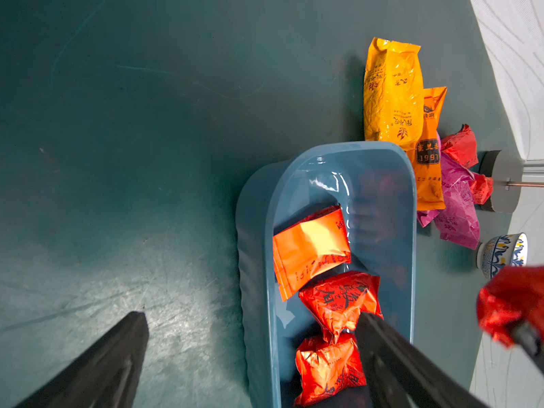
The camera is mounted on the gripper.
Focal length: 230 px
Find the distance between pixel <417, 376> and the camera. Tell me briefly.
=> Pixel <417, 376> appears at a camera distance of 7.0 cm.
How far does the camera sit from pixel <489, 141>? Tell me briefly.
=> In this image, the depth of pixel <489, 141> is roughly 49.7 cm.
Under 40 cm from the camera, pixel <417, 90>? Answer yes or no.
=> Yes.
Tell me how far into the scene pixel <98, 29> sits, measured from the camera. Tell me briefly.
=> The camera sees pixel <98, 29> at a depth of 12.2 cm.
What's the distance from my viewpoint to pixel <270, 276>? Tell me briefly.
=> From the lens, pixel <270, 276> is about 12.6 cm away.
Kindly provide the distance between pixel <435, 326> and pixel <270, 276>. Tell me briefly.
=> Taking depth into account, pixel <435, 326> and pixel <270, 276> are 43.9 cm apart.
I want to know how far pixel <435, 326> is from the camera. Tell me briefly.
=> Pixel <435, 326> is at a depth of 42.2 cm.
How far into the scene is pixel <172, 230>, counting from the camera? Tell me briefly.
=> Pixel <172, 230> has a depth from the camera of 15.7 cm.
